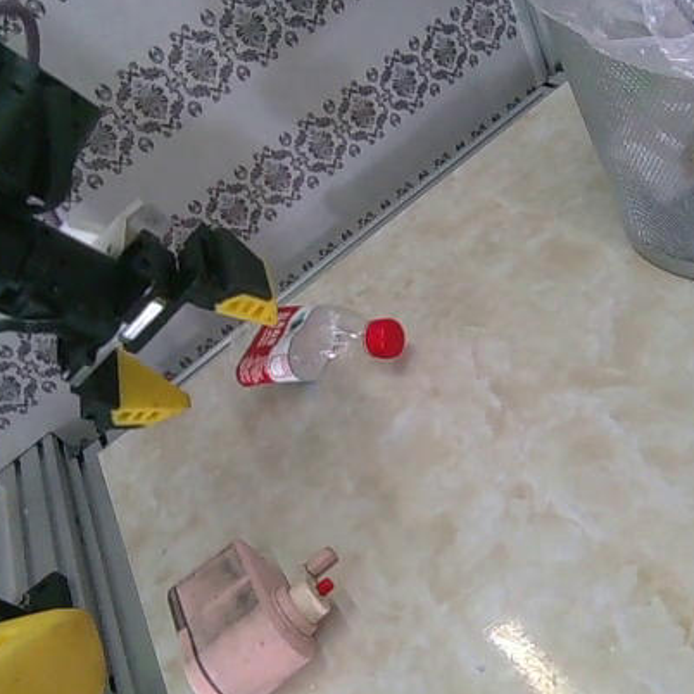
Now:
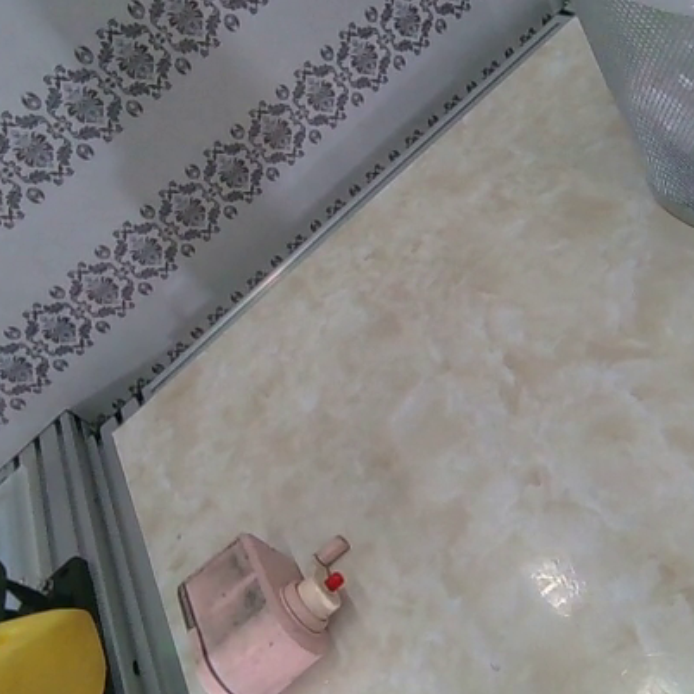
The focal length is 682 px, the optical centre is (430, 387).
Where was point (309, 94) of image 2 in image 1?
[310, 142]
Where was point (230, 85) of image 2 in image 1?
[237, 129]
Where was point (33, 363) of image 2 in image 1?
[22, 383]
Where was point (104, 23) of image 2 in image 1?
[125, 65]
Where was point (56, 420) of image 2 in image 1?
[38, 442]
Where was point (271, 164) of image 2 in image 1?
[270, 205]
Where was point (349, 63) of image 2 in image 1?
[349, 117]
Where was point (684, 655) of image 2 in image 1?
[661, 651]
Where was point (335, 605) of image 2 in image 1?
[325, 609]
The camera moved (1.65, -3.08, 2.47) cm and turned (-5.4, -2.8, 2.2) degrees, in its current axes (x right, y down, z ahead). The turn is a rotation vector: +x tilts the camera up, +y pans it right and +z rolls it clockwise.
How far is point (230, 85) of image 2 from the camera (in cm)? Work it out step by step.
Match in image 1: (237, 129)
Lens distortion: small
Without the rotation = (237, 129) rotated by (5.4, 2.8, -2.2) degrees = (254, 64)
Disparity in x = 254 - 230 = 24 px
Pixels from centre = 254 - 430 = -176 px
Depth = (focal length * move right - pixels from centre * move ahead) / disparity = (682 * 1.65 - (-176) * 2.47) / 24 = (1125.3 - (-434.72)) / 24 = 1560.02 / 24 = 65.0 cm
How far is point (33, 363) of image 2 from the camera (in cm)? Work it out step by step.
Match in image 1: (22, 383)
Lens distortion: small
Without the rotation = (22, 383) rotated by (5.4, 2.8, -2.2) degrees = (63, 334)
Disparity in x = 63 - 33 = 30 px
Pixels from centre = 63 - 430 = -367 px
Depth = (focal length * move right - pixels from centre * move ahead) / disparity = (682 * 1.65 - (-367) * 2.47) / 30 = (1125.3 - (-906.49)) / 30 = 2031.79 / 30 = 67.7 cm
